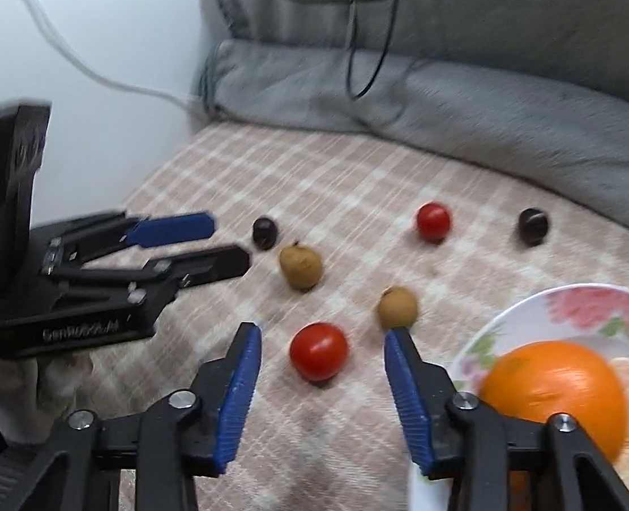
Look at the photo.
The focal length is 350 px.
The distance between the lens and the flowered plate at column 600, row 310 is 13.6 cm.
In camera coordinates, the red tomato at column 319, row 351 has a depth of 17.4 cm.
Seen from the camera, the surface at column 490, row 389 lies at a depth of 11.1 cm.
